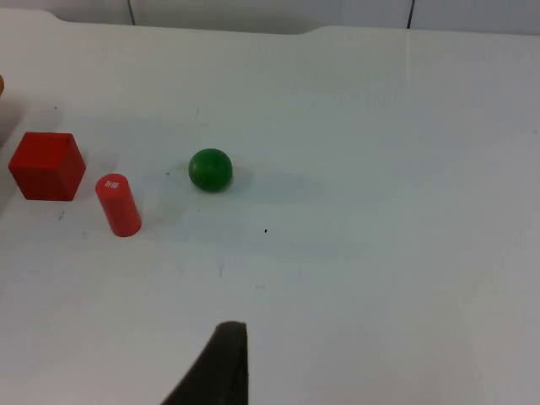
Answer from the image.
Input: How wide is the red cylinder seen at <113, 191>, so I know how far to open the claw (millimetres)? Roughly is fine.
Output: 26 mm
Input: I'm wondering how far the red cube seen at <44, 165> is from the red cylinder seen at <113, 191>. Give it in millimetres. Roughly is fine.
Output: 90 mm
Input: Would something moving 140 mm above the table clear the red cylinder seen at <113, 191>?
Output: yes
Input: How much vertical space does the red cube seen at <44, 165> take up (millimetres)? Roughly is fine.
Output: 51 mm
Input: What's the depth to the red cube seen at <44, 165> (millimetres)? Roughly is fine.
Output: 494 mm
